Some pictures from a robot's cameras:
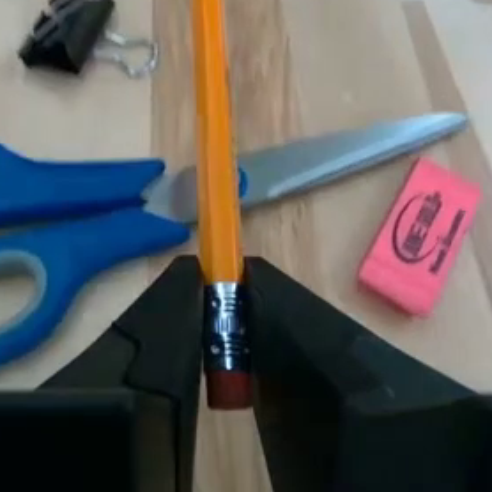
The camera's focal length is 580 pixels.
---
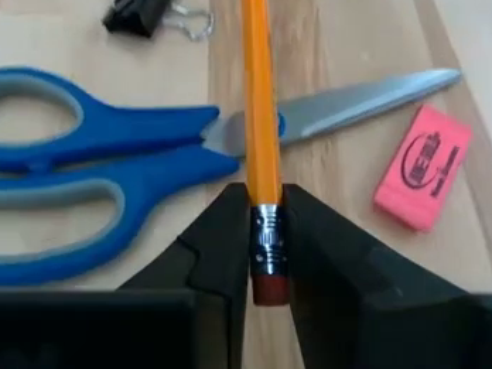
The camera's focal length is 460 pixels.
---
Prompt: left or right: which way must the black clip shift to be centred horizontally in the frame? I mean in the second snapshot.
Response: Right

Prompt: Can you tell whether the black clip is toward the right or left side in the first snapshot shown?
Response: Left

